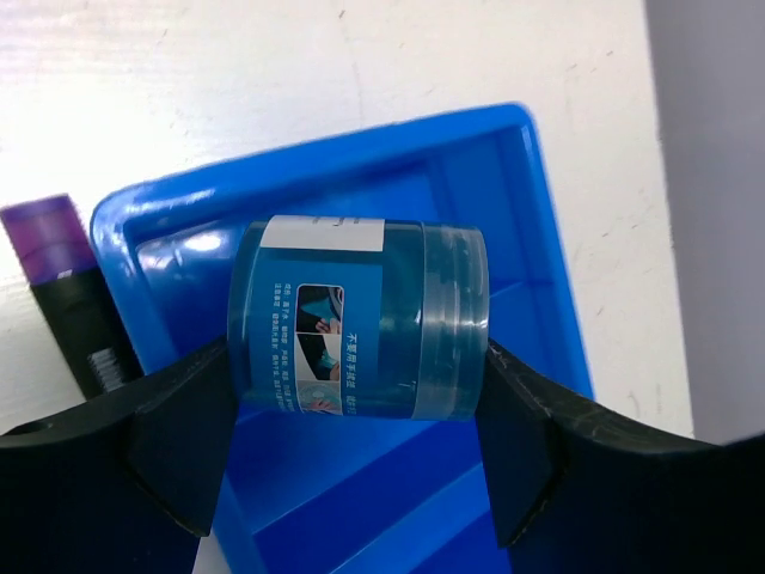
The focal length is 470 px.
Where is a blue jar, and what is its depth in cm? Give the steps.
Location: (360, 316)
Opposite edges: (228, 309), (486, 324)
Size in the image = √((486 − 228)² + (324 − 309)²) = 258 px
Physical size ≈ 7.1 cm
Depth = focal length × physical size ÷ size in the image = 470 × 7.1 ÷ 258 = 12.9 cm
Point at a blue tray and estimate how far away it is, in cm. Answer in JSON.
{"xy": [347, 495], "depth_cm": 25.6}
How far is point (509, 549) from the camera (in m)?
0.102
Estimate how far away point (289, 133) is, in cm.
25.4
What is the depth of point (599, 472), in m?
0.061
